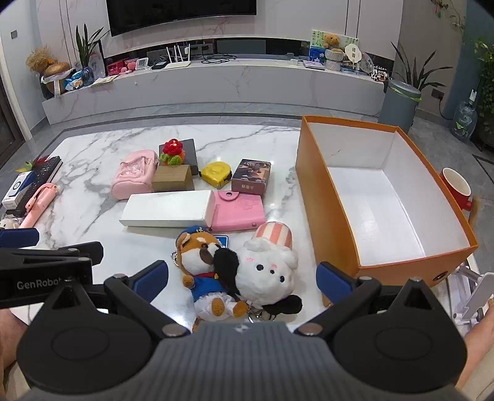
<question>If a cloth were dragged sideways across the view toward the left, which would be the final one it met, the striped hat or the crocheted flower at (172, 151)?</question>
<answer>The crocheted flower.</answer>
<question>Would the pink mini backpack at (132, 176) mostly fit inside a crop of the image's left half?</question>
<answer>Yes.</answer>
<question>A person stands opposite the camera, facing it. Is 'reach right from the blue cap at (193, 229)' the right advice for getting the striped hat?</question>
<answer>No.</answer>
